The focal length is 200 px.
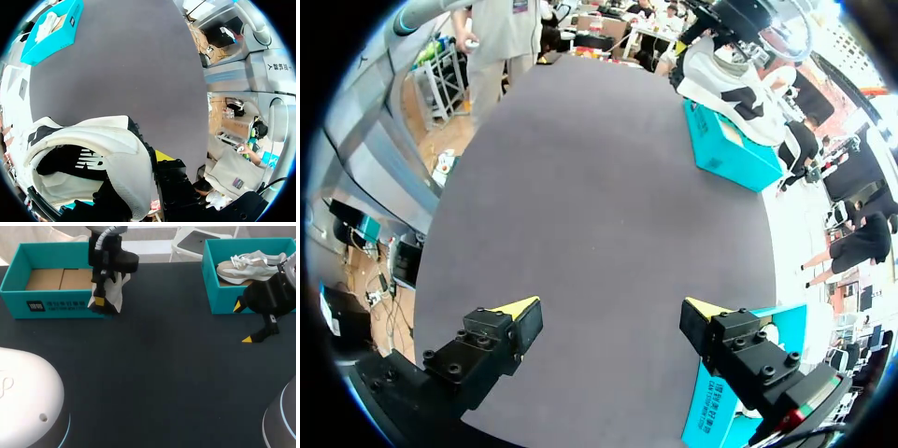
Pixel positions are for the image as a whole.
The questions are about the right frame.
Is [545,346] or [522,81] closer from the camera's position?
[545,346]

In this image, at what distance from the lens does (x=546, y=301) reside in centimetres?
32.2

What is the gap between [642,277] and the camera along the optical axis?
378 millimetres

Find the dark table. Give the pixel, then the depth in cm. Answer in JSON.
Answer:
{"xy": [581, 187], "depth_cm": 41.4}

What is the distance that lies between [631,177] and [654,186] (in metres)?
0.059

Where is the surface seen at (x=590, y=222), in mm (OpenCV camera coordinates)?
(-45, -16, 393)

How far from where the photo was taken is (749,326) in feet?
0.201

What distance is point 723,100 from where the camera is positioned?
24.7 cm

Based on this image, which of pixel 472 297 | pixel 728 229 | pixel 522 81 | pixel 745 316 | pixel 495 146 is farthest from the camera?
pixel 522 81

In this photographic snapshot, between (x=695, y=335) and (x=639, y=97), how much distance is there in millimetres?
739

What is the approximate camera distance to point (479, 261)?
0.313m

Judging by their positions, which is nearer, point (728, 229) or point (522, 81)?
point (728, 229)

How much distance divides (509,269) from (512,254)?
0.089 feet

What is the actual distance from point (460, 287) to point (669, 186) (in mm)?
523

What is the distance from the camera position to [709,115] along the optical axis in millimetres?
461

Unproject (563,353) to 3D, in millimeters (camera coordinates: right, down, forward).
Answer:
(-89, 223, 296)

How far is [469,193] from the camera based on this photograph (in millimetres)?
349

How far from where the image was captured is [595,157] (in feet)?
1.474
